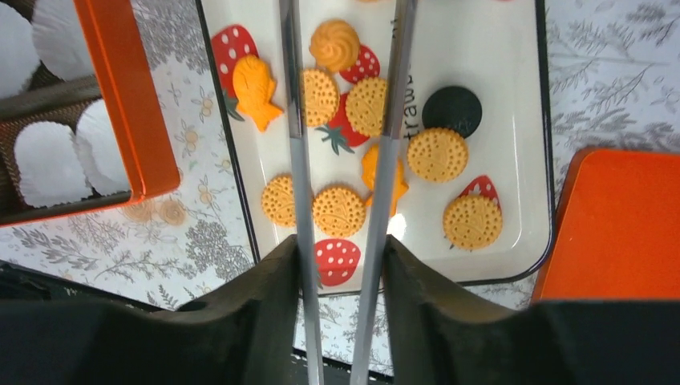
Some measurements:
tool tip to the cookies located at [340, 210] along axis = 10.8 centimeters
